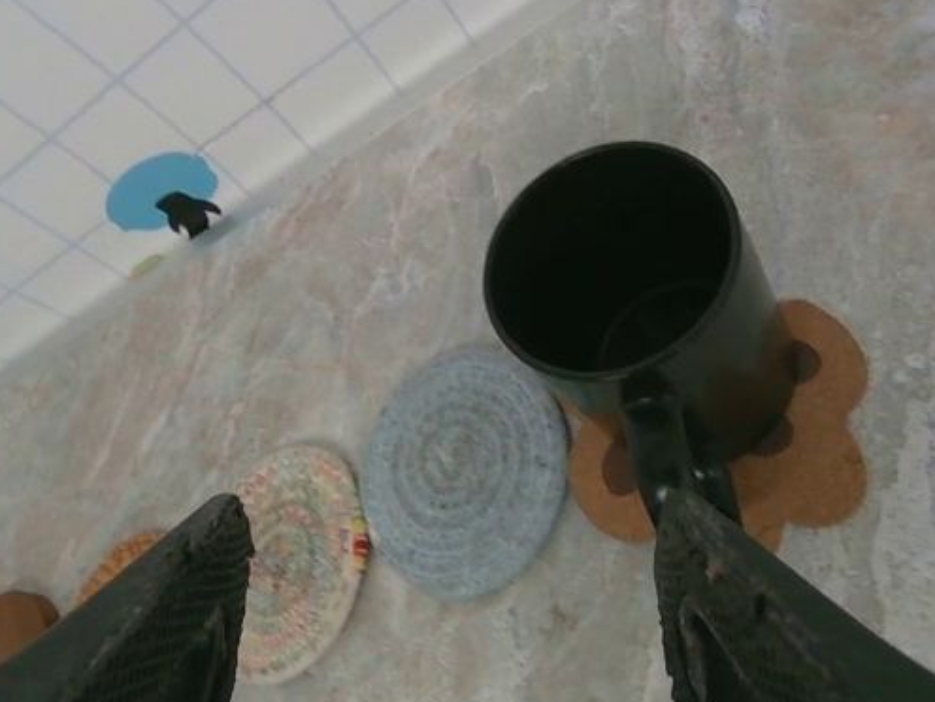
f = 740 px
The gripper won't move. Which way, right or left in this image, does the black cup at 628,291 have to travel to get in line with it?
Left
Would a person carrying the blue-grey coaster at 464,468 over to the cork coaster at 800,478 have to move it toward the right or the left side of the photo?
Right
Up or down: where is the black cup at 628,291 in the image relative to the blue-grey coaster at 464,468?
Up
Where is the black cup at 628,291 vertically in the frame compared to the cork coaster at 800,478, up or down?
Up
